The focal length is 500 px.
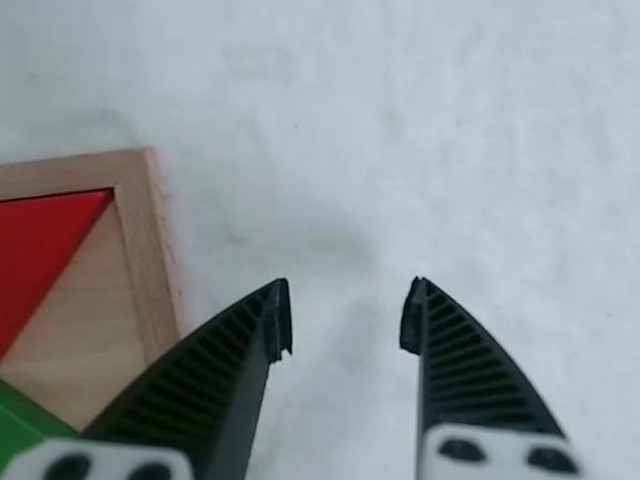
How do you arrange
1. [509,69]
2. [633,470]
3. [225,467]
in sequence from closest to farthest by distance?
[225,467], [509,69], [633,470]

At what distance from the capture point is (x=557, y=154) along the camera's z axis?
0.133m

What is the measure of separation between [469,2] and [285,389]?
118mm

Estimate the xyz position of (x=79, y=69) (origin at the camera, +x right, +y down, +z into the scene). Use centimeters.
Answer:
(-6.4, -4.6, 13.5)

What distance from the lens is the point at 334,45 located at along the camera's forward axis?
0.426 feet

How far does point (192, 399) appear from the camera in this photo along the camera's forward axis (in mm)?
90

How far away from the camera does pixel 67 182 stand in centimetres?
13.5

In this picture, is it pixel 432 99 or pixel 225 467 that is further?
pixel 432 99

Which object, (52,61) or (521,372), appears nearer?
(521,372)

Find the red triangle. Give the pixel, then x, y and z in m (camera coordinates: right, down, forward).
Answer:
[11,254], at (-0.086, 0.004, 0.140)

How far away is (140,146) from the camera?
13.8cm

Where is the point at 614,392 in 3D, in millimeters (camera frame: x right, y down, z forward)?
(86, 44, 146)

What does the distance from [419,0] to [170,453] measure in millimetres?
116

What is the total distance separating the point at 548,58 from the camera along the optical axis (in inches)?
5.04

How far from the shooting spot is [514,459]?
0.074 metres

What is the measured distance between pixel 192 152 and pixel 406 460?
112 millimetres

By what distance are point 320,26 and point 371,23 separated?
0.043 ft

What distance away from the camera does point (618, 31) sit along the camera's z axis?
0.413ft
